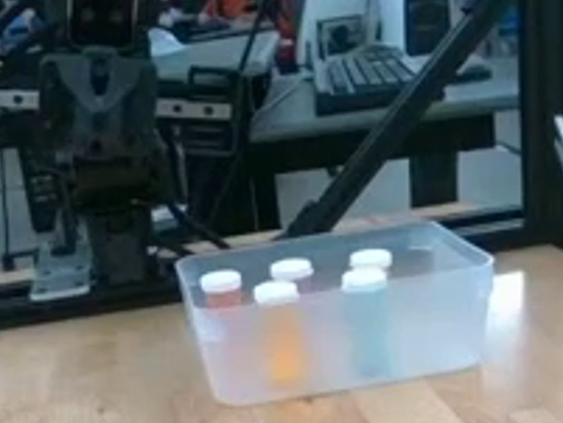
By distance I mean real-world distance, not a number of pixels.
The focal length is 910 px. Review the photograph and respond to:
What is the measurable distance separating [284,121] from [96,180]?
1.574 ft

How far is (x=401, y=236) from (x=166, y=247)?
0.23 meters

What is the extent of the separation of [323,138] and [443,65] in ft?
1.23

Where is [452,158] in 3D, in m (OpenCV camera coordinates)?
(0.212, -0.064, 1.219)

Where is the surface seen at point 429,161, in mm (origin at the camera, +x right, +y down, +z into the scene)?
(184, -61, 1220)

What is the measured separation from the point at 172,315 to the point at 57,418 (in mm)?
182

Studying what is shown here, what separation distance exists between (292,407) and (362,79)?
803 millimetres

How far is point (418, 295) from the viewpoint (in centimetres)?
54.9

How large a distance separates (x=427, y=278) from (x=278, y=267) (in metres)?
0.10

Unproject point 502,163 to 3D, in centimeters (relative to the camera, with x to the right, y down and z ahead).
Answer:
(27.6, -5.6, 122.6)

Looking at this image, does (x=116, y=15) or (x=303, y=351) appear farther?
(x=116, y=15)

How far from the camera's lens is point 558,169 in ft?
2.59

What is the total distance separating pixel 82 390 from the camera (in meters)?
0.59

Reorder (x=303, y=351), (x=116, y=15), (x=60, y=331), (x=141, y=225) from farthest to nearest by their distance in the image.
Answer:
(x=141, y=225), (x=60, y=331), (x=116, y=15), (x=303, y=351)

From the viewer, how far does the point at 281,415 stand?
53.1cm

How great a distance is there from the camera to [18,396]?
1.944 feet

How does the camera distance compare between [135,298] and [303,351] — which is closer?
[303,351]

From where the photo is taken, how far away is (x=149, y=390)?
58.0cm

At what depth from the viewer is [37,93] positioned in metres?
0.56

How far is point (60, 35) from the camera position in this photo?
0.60 meters

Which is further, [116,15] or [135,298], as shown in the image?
[135,298]

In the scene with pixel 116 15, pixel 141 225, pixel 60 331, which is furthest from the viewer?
pixel 141 225

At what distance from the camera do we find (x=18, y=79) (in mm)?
581
